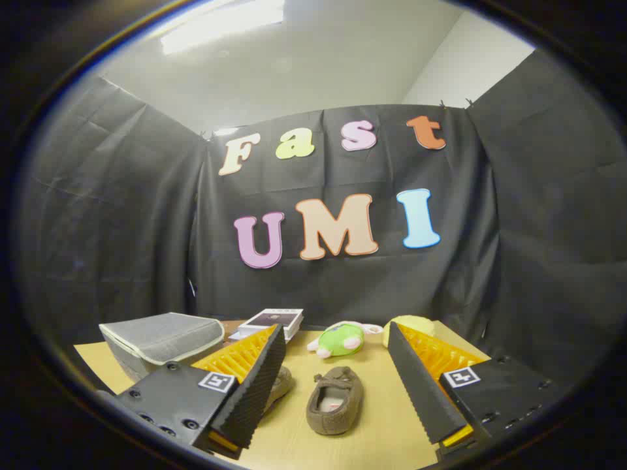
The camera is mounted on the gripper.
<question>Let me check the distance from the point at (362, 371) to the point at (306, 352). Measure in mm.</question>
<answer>About 199mm apart.</answer>
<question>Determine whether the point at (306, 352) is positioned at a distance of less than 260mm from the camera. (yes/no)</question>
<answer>No.</answer>
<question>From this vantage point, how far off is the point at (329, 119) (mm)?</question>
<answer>1091mm or so.</answer>
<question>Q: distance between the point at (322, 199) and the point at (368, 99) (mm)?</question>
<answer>I get 1111mm.</answer>
